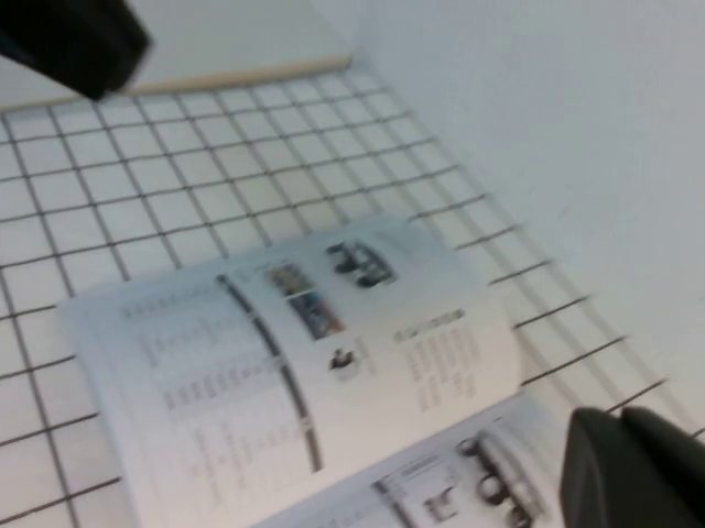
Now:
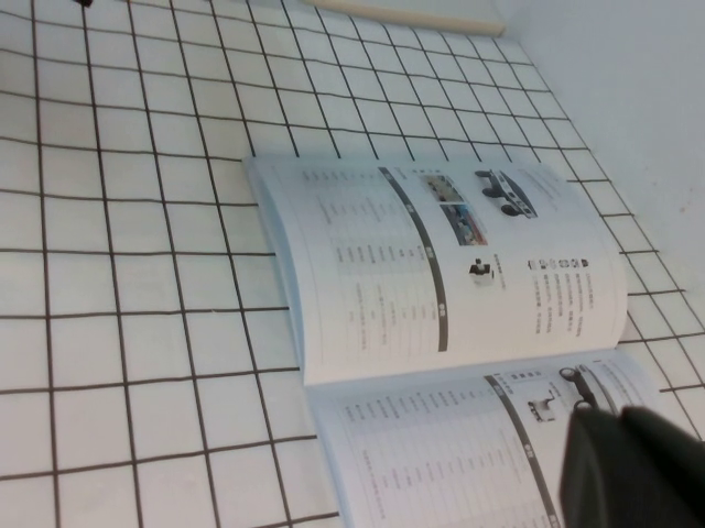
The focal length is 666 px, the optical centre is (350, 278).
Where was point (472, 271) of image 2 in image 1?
[332, 366]
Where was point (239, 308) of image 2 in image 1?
[64, 497]
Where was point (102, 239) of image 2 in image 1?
out of view
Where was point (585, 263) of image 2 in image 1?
[460, 314]
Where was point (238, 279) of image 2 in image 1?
[61, 459]
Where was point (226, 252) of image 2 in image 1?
[42, 429]
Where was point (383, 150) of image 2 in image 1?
[231, 239]
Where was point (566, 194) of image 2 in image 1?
[427, 242]
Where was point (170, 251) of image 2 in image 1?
out of view
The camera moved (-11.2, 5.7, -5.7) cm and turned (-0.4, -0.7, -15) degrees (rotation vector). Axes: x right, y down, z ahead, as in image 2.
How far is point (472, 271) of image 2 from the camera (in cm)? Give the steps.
Same point in image 1: (332, 366)
Lens distortion: small
With the camera's turn undone = (332, 366) rotated by (0.4, 0.7, 15) degrees = (319, 355)
Disparity in x = 319 - 472 = -153 px
Pixels from centre = 319 - 350 = -31 px
Depth = (focal length * move right - pixels from centre * move ahead) / disparity = (666 * (-11.2) - (-31) * (-5.7)) / (-153) = (-7459.2 - 176.7) / (-153) = -7635.9 / (-153) = 49.9 cm
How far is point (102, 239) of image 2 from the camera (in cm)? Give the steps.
Same point in image 1: out of view, so can't triangulate
Depth by eye ≈ 45.0 cm
